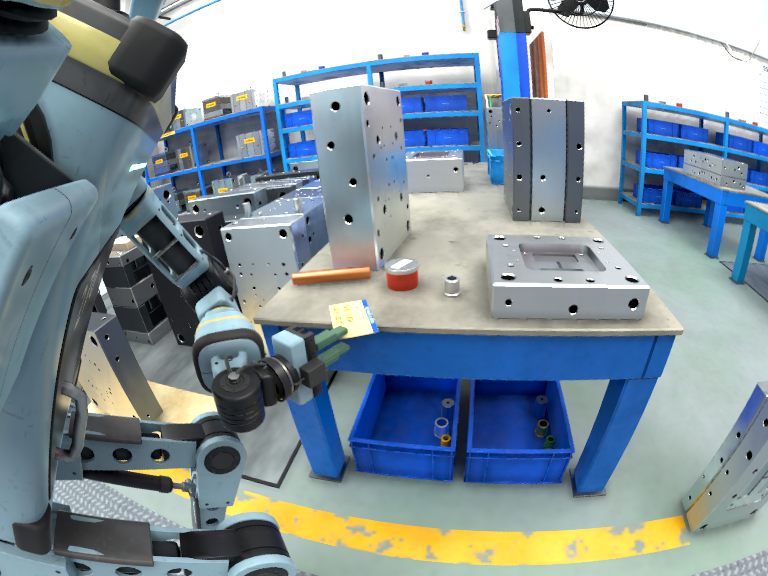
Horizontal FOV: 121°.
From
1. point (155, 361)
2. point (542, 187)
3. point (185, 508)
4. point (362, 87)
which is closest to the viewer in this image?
point (362, 87)

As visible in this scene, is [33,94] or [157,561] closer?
[33,94]

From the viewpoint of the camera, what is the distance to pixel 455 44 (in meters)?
3.211

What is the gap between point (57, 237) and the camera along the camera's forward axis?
0.292ft

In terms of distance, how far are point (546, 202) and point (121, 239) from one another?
197.8 centimetres

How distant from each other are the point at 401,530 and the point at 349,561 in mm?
155

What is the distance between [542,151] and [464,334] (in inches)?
29.17

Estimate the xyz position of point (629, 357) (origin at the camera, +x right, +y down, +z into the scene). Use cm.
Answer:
(46.3, 13.1, 56.9)

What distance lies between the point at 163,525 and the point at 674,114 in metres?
5.227

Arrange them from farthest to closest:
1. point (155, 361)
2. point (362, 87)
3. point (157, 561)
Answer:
point (155, 361) > point (362, 87) > point (157, 561)

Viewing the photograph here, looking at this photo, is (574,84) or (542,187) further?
(574,84)

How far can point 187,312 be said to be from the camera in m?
1.511

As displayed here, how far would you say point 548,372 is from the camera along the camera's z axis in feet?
2.039

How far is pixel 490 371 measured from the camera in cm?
64.7

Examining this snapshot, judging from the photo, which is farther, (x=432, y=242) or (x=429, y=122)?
(x=429, y=122)

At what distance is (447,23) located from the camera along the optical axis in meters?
3.115

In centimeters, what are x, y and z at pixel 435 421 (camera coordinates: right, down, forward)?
(15.6, 40.5, 104.5)

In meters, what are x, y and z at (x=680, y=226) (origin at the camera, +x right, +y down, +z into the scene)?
(2.866, -0.595, 2.661)

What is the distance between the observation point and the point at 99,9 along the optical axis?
0.113m

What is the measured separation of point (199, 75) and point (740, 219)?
23.611 ft

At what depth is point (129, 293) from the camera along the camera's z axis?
1.519 m

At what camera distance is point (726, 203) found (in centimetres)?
177.6

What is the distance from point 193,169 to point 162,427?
4.303 metres
